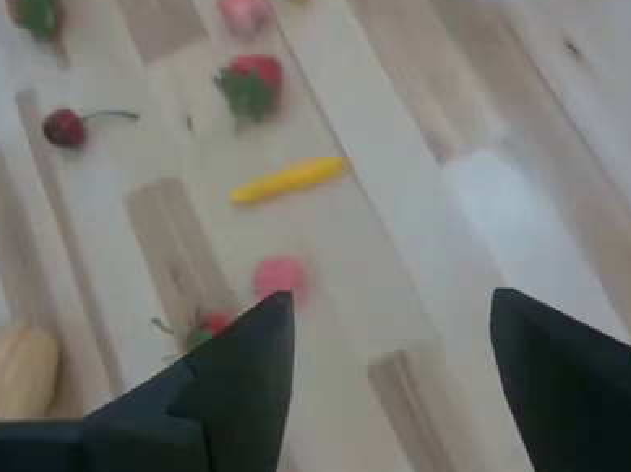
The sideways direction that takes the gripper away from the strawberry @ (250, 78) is right.
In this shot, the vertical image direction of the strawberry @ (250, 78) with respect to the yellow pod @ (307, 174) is up.
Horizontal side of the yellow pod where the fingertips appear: right
